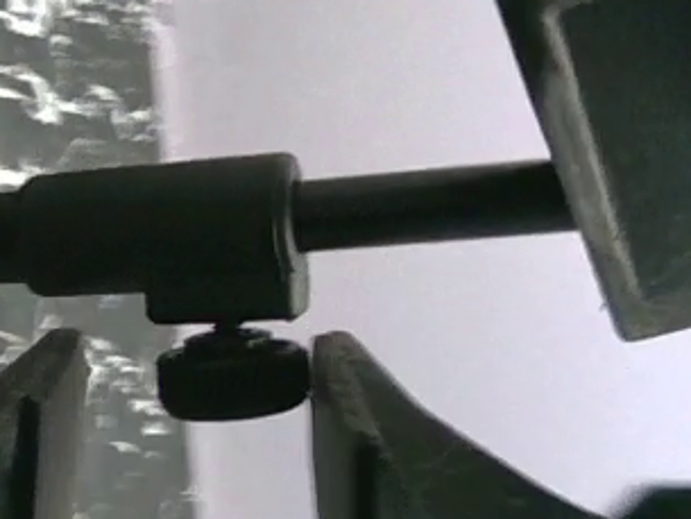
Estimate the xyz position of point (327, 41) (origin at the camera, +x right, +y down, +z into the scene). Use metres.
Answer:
(-0.013, -0.140, 0.631)

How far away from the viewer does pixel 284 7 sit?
0.63 metres

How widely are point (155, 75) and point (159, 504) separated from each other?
0.26 metres

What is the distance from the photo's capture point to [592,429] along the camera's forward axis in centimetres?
64.5

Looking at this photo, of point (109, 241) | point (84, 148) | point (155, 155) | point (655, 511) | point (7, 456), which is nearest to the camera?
point (655, 511)

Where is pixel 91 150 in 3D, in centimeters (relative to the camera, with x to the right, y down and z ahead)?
(-13.1, -5.6, 49.4)

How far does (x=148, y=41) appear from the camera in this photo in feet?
1.98

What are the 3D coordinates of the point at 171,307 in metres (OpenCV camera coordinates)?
(-0.024, 0.006, 0.133)

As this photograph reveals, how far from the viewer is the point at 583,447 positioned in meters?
0.65

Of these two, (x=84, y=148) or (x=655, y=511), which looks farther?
(x=84, y=148)

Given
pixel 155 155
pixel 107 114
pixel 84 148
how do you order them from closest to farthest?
pixel 84 148 < pixel 107 114 < pixel 155 155

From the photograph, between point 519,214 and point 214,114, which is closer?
point 519,214

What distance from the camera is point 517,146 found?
0.63 m

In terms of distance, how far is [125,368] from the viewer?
0.52 m

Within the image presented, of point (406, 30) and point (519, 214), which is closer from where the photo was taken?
point (519, 214)

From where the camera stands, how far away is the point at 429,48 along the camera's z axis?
2.062 feet

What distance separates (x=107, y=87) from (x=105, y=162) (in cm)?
4.5

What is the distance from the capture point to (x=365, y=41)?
63.0 cm

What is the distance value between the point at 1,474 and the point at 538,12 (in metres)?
0.06

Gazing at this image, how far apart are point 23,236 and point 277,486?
0.55 metres

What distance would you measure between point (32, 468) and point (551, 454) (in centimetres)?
57.9

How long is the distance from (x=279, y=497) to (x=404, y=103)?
272 millimetres

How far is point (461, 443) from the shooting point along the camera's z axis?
10.0cm
